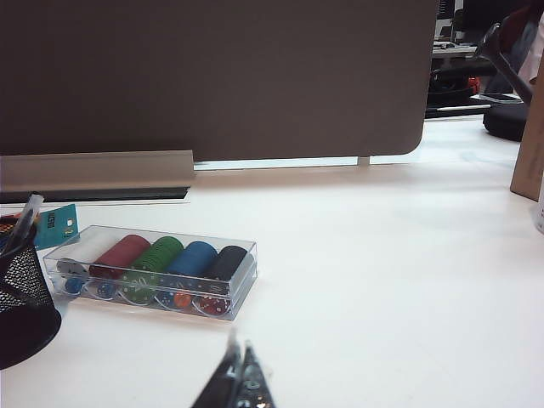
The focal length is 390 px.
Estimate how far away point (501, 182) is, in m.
0.64
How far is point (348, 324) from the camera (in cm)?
34.9
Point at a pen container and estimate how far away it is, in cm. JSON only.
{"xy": [22, 297], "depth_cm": 31.6}
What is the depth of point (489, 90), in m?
1.35
